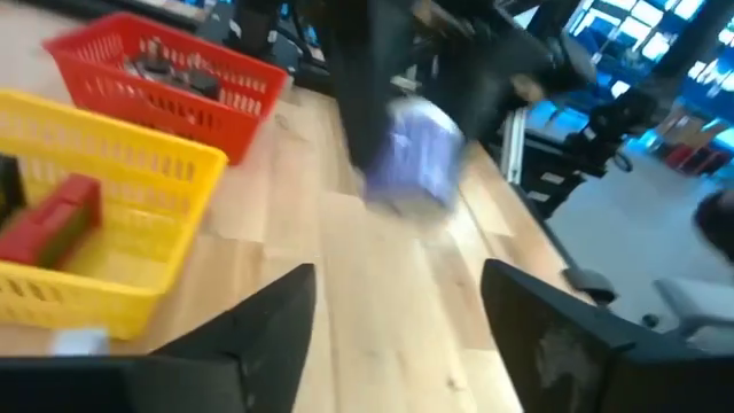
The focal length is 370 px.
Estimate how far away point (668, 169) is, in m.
4.74
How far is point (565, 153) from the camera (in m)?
0.65
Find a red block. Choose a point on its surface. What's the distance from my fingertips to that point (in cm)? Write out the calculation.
Where the fingertips would meet: at (403, 274), depth ≈ 11.0 cm
Red block: at (52, 218), depth ≈ 17.7 cm
Forward = object depth − fingertip depth = 17.7 − 11.0 = 6.7 cm
Right of the fingertips ≈ -16.3 cm
Down from the fingertips ≈ -1.5 cm
Distance = √(forward² + right² + down²) = √(6.7² + (-16.3)² + (-1.5)²) = 17.7 cm
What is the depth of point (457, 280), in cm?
31.4
